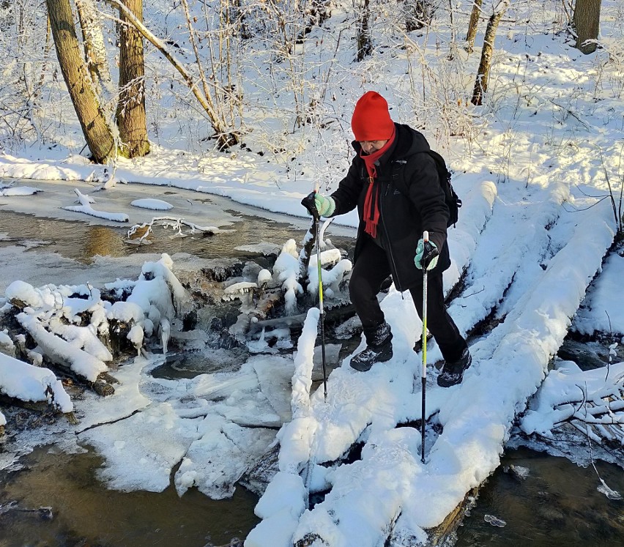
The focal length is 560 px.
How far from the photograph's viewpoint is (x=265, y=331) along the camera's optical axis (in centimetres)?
619

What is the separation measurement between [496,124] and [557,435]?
935 cm

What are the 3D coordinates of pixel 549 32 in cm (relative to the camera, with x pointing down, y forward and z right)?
(-648, 1519, 639)

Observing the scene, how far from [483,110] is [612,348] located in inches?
346

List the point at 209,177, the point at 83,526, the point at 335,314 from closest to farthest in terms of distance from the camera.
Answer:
the point at 83,526 < the point at 335,314 < the point at 209,177

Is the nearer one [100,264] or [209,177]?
[100,264]

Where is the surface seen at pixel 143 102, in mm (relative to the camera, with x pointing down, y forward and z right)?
(-4347, 14383, -4300)

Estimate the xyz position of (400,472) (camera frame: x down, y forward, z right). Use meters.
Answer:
(1.19, 3.37, 0.53)

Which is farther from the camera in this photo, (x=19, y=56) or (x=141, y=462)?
(x=19, y=56)

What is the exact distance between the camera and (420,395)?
433cm

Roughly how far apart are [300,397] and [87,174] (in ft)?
36.7

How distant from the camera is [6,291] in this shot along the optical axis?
17.7 feet

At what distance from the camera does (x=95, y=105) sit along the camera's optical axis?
44.7 ft

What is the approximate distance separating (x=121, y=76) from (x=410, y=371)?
12372 millimetres

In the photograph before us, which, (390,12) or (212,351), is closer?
(212,351)

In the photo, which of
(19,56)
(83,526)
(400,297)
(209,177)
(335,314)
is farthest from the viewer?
(19,56)

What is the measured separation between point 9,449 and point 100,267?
10.6ft

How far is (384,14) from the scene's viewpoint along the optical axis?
13375 millimetres

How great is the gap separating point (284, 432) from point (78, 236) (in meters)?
5.84

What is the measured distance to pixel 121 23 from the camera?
42.4 feet

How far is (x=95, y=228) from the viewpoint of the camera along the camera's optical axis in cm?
913

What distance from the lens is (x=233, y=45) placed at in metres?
15.6

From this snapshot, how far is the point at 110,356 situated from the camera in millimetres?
5316
